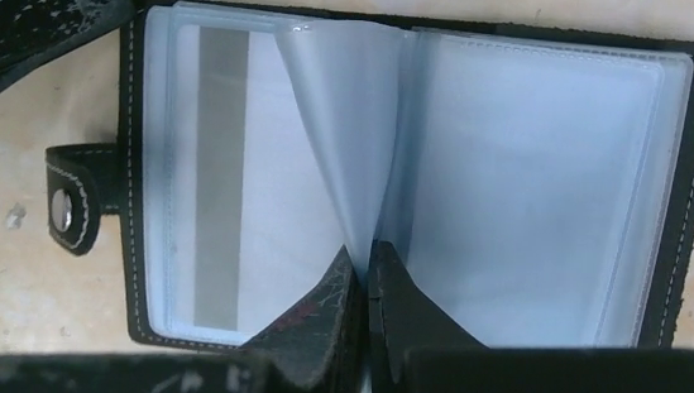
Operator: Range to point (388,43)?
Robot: 13.4 centimetres.
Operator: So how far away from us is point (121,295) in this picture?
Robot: 17.6 centimetres.
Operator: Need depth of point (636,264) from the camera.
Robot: 14.3 centimetres.
